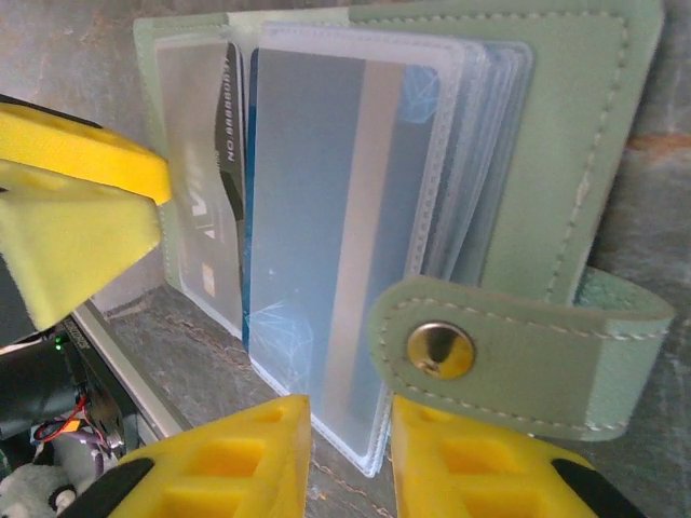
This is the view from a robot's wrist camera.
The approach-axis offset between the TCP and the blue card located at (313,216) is 0.022 metres.
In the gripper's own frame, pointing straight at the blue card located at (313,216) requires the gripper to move up.
